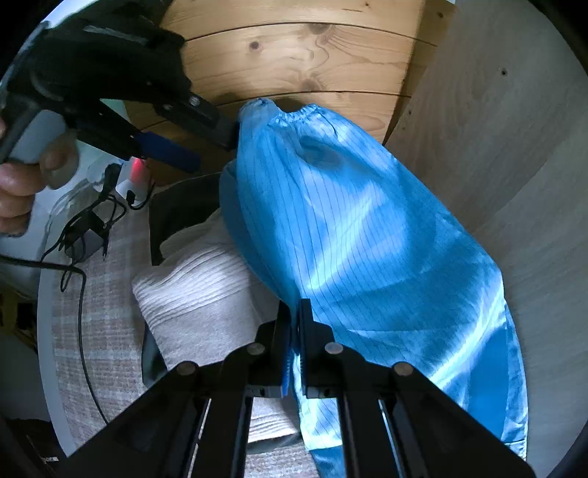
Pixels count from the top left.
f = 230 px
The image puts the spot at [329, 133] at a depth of 16.6 cm.
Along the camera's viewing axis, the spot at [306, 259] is 12.8 cm out.
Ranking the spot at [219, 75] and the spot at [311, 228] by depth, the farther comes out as the spot at [219, 75].
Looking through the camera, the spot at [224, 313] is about 14.8 cm away.
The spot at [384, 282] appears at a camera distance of 14.6 cm.
